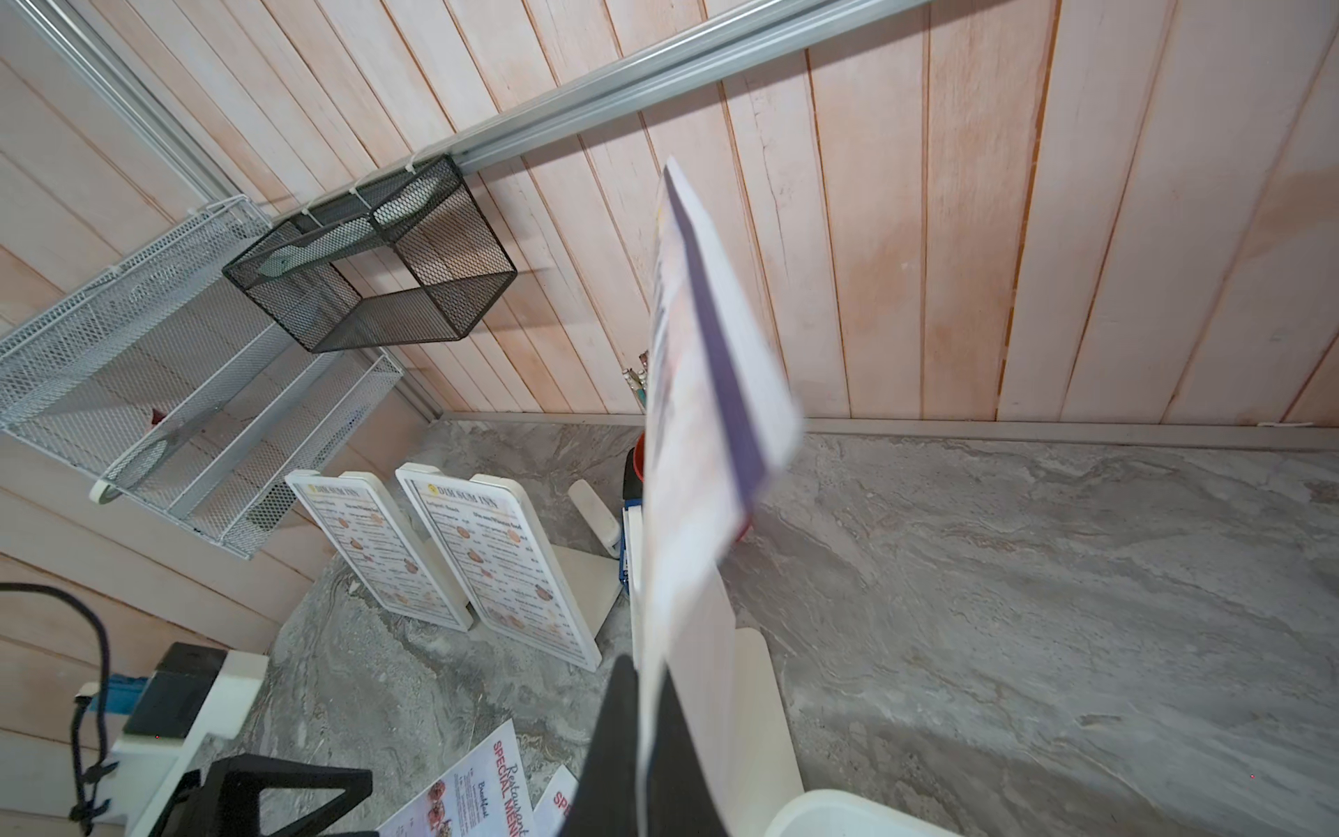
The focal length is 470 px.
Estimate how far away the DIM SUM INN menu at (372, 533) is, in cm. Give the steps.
Physical size ≈ 22.1 cm
Edge pixels: (329, 477), (444, 626)
Size in the image = √((444 - 329)² + (626 - 477)²) = 188 px
Depth = focal length × physical size / size in the image = 470 × 22.1 / 188 = 55.2 cm
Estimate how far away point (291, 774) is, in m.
0.285
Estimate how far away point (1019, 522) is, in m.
0.402
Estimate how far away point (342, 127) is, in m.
0.542
